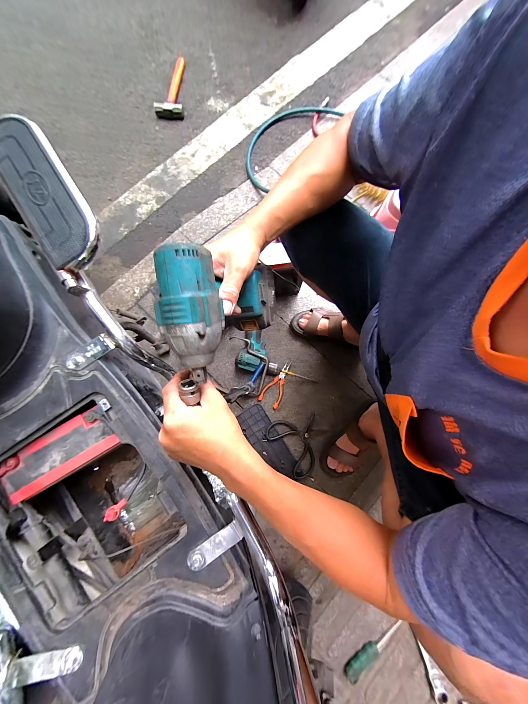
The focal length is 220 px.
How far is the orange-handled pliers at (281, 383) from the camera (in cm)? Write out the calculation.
Edges: (288, 361), (273, 409)
Actual size across the view ≈ 16.0 cm
Size in the image = sqrt((288 - 273)^2 + (409 - 361)^2) = 50 px
Depth = focal length * actual size / size in the image = 220 * 16.0 / 50 = 70.4 cm
